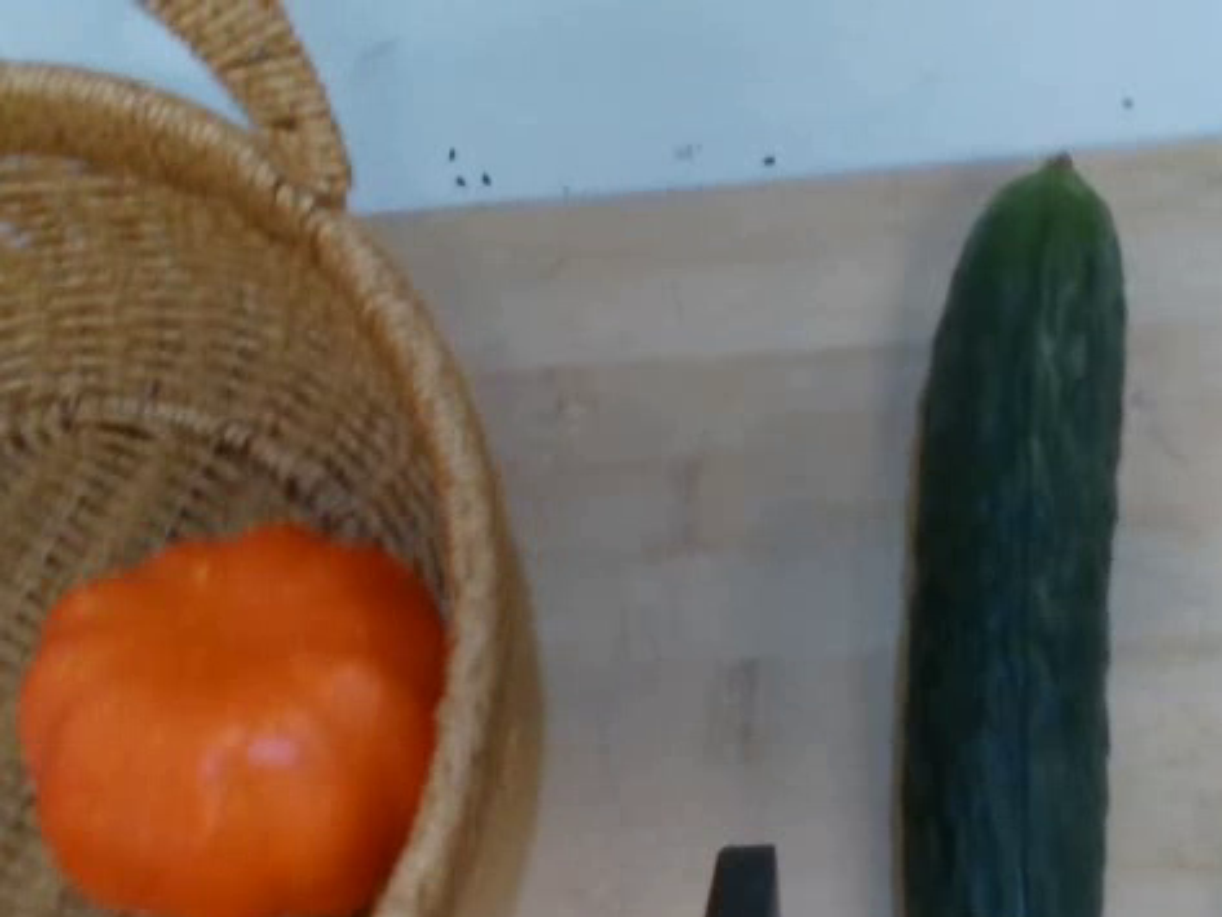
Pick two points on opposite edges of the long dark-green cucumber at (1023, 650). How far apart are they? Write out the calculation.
Real size ≈ 3.8 cm
Edge pixels: (908, 646), (1106, 654)
Size in the image = √((1106 − 908)² + (654 − 646)²) = 198 px
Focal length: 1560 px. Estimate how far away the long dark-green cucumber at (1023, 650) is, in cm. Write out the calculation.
Distance = focal length × real size / size in the image = 1560 × 3.8 / 198 = 29.9 cm
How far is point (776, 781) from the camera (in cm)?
32.9
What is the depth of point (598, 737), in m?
0.34
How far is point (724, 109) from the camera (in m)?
0.41
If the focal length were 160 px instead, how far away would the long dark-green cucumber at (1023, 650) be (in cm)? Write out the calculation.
Distance = focal length × real size / size in the image = 160 × 3.8 / 198 = 3.1 cm
